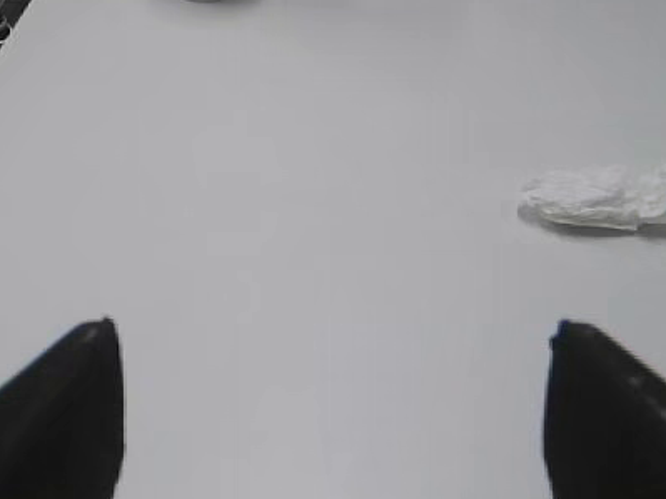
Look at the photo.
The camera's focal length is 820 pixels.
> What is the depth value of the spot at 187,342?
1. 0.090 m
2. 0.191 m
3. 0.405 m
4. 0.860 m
3.
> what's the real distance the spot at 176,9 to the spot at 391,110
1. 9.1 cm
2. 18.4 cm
2.
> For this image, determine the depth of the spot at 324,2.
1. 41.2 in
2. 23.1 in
2.
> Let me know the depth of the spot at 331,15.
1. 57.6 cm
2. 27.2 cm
1.
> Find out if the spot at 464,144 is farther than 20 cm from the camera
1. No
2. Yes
2.
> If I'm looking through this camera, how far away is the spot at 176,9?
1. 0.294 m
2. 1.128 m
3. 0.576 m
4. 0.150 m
3.
